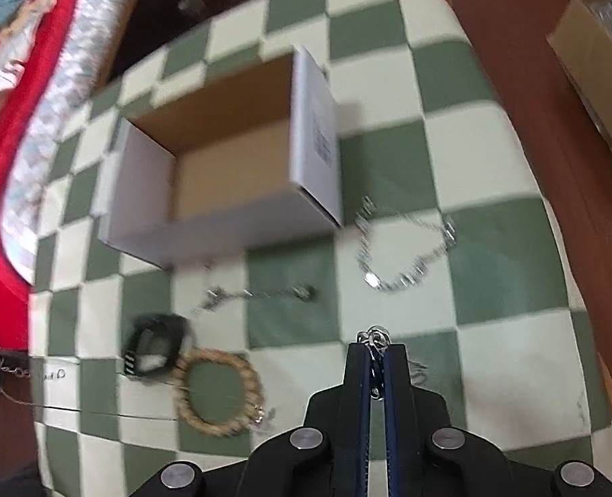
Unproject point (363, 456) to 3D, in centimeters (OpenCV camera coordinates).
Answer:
(1.0, 4.2, 7.6)

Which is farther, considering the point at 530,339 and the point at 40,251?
the point at 40,251

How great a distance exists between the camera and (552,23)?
0.754m

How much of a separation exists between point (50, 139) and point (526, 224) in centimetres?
71.6

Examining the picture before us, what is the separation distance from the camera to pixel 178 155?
1.329 feet

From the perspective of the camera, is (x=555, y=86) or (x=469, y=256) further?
(x=555, y=86)

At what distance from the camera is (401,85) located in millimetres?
320

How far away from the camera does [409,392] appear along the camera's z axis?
9.4cm

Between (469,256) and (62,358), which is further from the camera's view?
(62,358)

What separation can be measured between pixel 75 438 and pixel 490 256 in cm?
44.0

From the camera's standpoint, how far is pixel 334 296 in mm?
289

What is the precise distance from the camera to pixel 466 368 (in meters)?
0.236

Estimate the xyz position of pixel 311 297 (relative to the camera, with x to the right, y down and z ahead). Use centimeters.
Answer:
(0.4, 3.5, 29.6)

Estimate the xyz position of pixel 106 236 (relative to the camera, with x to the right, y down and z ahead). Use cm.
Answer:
(-16.4, -0.9, 31.2)

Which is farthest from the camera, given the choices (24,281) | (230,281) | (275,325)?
(24,281)

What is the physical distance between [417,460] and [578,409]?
195 millimetres

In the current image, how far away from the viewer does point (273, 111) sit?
35.0cm

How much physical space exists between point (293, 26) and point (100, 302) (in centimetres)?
35.3

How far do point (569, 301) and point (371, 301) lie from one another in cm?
13.2

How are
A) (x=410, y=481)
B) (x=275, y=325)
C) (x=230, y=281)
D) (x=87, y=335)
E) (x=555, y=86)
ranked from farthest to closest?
(x=555, y=86), (x=87, y=335), (x=230, y=281), (x=275, y=325), (x=410, y=481)

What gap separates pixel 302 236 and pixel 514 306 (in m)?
0.160

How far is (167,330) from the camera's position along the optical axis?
1.126 ft

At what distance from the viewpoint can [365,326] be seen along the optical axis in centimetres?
27.2
